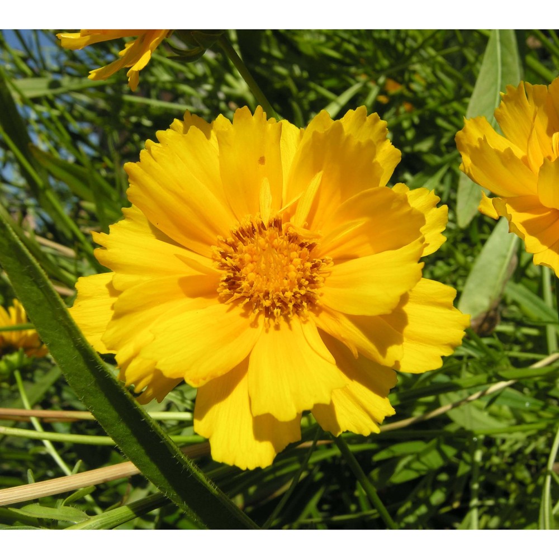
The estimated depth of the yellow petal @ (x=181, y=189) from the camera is 10.5 cm.
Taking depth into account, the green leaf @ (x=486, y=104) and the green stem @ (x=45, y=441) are 8.8 cm apart.
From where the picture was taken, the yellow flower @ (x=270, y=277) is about 10.9 cm away.
